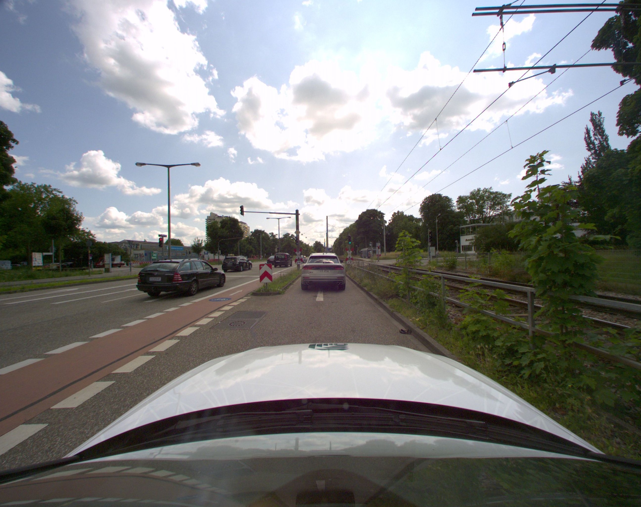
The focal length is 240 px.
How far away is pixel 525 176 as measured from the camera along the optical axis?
111 inches

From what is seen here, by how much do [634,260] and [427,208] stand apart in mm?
63049

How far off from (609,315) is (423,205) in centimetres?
7053

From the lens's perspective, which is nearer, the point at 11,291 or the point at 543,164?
the point at 543,164

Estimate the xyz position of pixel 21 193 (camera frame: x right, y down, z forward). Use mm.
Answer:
(-57077, -10839, 45155)

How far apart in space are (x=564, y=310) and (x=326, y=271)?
7091 mm

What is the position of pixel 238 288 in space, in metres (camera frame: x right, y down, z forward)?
(-4.14, 1.70, 11.40)

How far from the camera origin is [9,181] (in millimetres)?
16040

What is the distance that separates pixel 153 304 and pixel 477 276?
8918 mm

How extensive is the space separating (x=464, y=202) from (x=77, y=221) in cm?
7933

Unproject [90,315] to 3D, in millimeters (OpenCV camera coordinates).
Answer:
(-6181, 1641, 6325)

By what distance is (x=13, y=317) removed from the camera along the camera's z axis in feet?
20.1

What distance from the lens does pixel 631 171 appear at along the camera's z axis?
30.6ft

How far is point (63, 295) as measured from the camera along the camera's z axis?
9.72 meters

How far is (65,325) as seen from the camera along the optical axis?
5346 millimetres

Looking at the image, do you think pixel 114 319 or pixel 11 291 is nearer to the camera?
pixel 114 319

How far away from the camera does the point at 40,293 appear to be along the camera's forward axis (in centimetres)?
1046

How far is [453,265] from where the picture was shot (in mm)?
18868

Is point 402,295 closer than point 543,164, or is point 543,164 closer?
point 543,164

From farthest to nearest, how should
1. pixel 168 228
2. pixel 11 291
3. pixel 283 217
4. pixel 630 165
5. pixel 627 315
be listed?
1. pixel 283 217
2. pixel 168 228
3. pixel 11 291
4. pixel 630 165
5. pixel 627 315

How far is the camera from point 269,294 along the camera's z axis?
9.42 metres

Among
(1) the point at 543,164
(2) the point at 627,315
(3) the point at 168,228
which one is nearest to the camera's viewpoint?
(1) the point at 543,164

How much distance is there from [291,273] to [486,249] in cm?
1984
